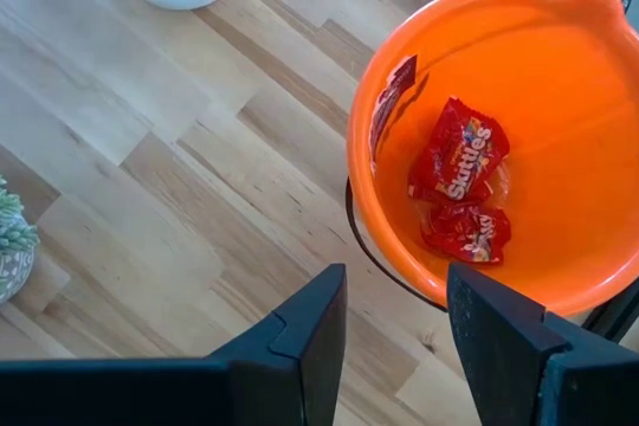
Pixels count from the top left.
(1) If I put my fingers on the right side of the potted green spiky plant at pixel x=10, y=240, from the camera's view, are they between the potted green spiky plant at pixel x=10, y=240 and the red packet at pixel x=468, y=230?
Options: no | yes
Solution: yes
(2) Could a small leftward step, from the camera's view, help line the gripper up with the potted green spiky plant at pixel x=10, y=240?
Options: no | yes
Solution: yes
